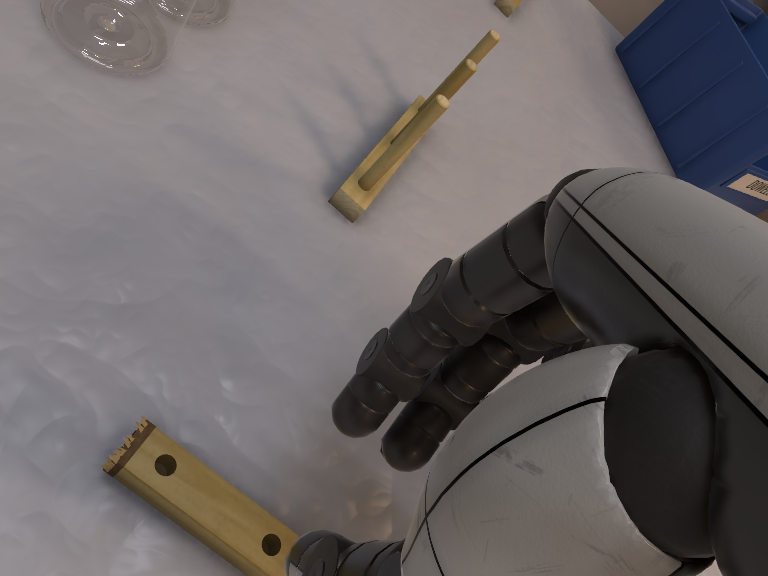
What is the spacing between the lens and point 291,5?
476mm

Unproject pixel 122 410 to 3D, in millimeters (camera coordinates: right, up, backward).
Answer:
(-107, -50, -273)

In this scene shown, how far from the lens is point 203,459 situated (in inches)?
11.13

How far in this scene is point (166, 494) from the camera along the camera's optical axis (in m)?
0.252

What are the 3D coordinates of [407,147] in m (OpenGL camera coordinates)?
(0.013, 0.079, -0.373)

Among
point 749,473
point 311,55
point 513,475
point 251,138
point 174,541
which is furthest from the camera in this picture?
point 311,55

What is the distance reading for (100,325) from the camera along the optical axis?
285 mm

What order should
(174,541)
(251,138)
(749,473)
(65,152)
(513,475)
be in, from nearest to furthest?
1. (749,473)
2. (513,475)
3. (174,541)
4. (65,152)
5. (251,138)

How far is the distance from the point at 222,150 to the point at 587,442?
0.315 metres

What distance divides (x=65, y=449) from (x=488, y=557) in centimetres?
20.1

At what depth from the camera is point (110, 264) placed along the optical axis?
0.301m

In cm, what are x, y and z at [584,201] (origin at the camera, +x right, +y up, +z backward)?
(4.5, 1.9, -14.8)

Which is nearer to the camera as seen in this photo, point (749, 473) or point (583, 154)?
point (749, 473)

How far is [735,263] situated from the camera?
104mm

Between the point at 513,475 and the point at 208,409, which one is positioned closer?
the point at 513,475

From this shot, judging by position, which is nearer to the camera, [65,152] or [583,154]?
[65,152]

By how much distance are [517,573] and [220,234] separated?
270 mm

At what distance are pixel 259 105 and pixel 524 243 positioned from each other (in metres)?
0.273

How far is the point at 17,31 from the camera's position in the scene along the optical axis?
1.089 ft

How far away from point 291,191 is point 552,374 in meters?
0.299

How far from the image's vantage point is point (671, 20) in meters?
0.758

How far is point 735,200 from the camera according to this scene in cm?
75.0

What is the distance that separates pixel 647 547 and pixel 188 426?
22.7 centimetres
